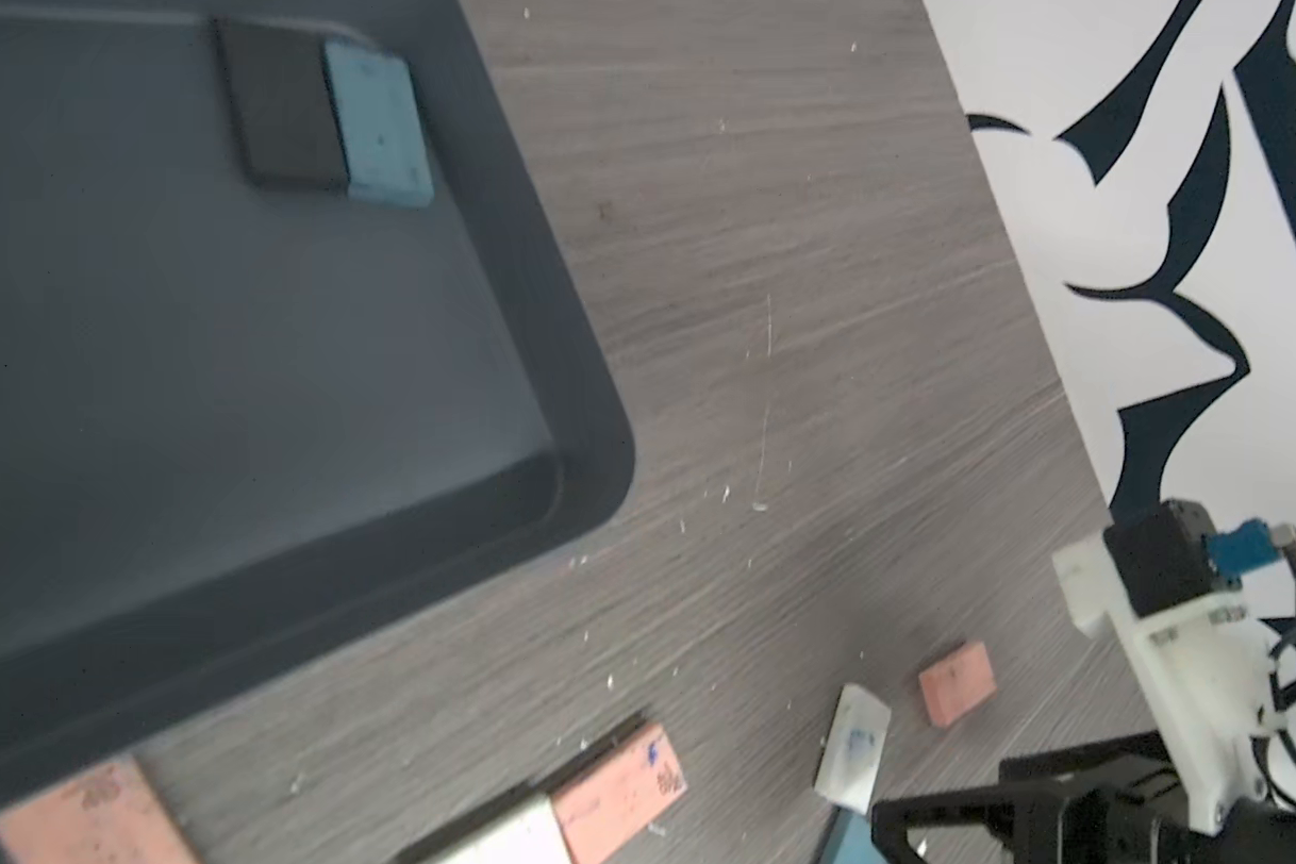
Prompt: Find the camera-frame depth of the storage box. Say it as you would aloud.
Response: Eighteen centimetres

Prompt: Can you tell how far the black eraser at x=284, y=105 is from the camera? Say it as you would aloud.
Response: Twenty-one centimetres

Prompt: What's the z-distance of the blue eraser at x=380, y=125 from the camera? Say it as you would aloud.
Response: Twenty-three centimetres

